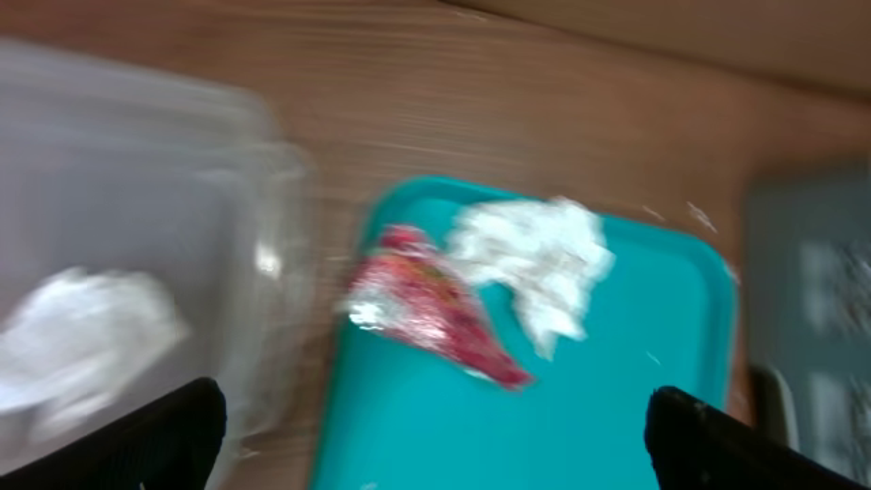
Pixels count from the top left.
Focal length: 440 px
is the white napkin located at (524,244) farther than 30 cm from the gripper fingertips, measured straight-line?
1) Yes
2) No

2

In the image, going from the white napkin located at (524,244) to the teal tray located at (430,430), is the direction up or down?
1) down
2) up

1

